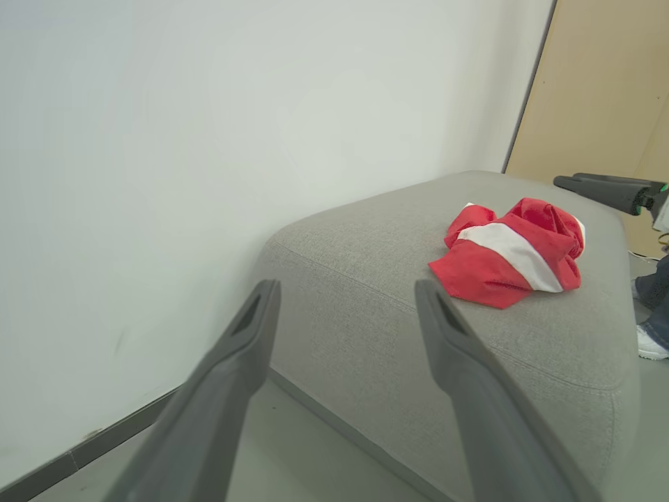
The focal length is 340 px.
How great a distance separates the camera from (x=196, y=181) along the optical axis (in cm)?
48.6

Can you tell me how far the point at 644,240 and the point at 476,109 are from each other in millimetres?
1050

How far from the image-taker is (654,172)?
140.0 cm

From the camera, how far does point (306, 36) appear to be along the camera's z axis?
520 mm

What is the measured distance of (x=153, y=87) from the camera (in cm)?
39.8

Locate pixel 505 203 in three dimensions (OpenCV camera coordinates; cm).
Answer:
(36.4, -10.0, 70.3)

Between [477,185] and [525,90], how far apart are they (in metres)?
1.057

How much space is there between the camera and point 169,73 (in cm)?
40.4

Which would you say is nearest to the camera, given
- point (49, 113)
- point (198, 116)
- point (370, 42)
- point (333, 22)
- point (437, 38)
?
point (49, 113)

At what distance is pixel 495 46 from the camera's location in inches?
42.43

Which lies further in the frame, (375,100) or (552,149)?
(552,149)

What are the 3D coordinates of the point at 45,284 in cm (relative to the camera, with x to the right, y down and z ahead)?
(-32.9, 3.8, 39.8)

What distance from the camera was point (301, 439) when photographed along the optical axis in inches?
23.43

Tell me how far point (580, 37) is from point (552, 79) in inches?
7.78

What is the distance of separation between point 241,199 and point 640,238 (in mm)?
1798

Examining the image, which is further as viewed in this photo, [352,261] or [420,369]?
[352,261]

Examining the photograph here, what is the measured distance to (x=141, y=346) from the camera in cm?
52.5

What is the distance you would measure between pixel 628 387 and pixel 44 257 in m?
0.640

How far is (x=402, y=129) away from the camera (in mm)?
829

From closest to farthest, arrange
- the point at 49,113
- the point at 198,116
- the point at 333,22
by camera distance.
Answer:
1. the point at 49,113
2. the point at 198,116
3. the point at 333,22

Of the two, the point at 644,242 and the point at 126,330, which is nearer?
the point at 126,330

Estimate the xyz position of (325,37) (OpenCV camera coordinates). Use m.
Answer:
(-0.014, -0.349, 0.547)

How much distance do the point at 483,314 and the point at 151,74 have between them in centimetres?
46.8
